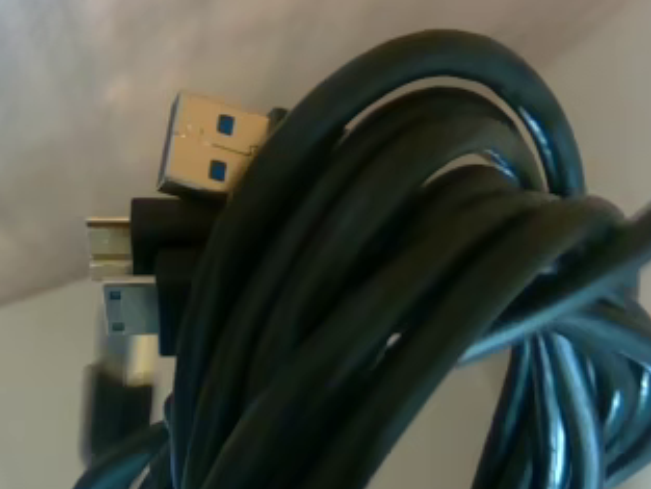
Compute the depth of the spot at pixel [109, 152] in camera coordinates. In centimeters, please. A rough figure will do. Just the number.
43
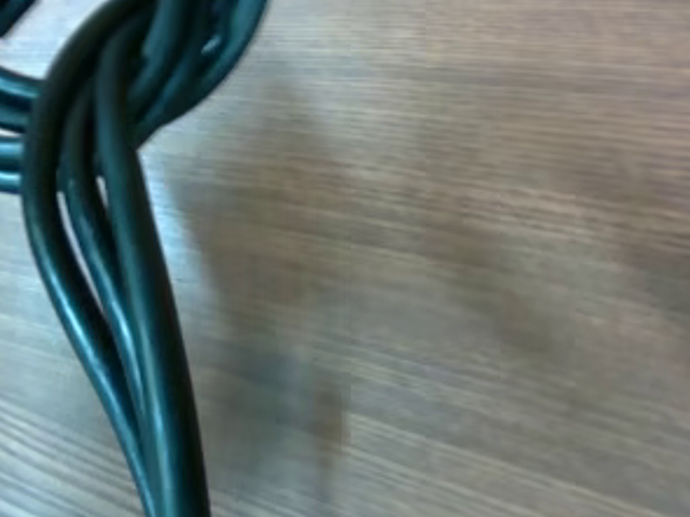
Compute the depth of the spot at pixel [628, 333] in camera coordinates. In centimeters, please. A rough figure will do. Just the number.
27
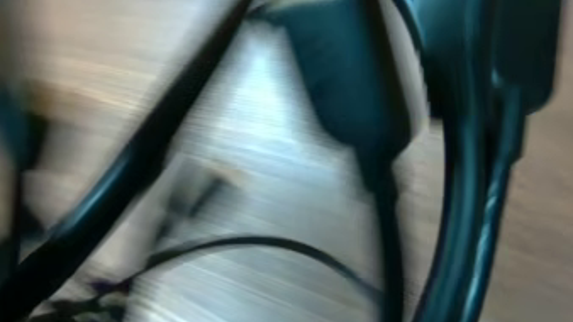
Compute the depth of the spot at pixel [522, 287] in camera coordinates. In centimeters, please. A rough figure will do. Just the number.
29
